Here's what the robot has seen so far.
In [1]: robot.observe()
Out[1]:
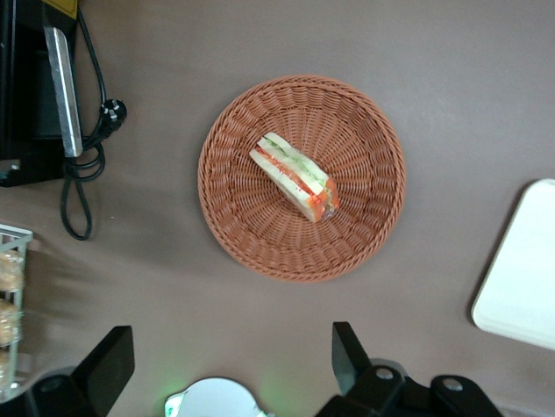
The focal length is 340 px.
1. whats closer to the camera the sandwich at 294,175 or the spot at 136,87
the sandwich at 294,175
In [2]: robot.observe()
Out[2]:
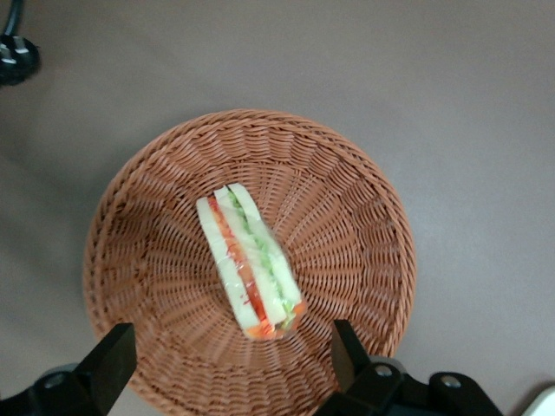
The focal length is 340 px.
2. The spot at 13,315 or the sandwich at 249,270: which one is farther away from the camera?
the spot at 13,315
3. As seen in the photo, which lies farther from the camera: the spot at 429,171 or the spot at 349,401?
the spot at 429,171
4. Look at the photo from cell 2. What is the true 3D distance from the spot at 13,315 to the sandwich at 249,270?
276 millimeters
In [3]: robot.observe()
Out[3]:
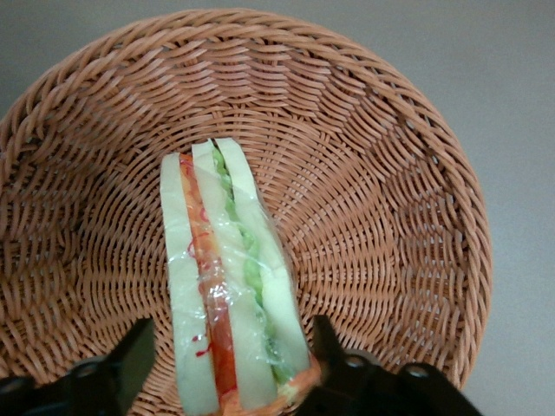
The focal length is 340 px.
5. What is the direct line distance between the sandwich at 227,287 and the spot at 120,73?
130 millimeters
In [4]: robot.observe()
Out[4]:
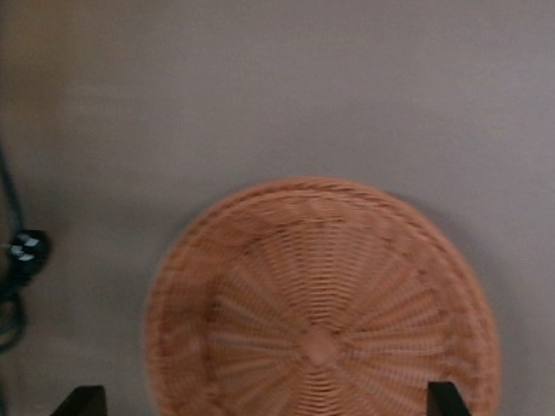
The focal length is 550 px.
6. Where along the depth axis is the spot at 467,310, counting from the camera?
407 millimeters
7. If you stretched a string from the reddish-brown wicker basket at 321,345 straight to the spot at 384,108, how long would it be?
212 millimeters
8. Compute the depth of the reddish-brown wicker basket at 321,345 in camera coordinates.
481 millimeters
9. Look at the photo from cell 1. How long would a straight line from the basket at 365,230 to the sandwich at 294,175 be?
158 millimeters
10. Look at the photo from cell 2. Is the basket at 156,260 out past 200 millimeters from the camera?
yep
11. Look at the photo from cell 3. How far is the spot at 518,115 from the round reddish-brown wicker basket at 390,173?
106 millimeters
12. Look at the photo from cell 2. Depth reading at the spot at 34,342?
344 millimeters
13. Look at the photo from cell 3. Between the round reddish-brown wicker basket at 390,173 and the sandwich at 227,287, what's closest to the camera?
the sandwich
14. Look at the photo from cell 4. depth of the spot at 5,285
570 millimeters
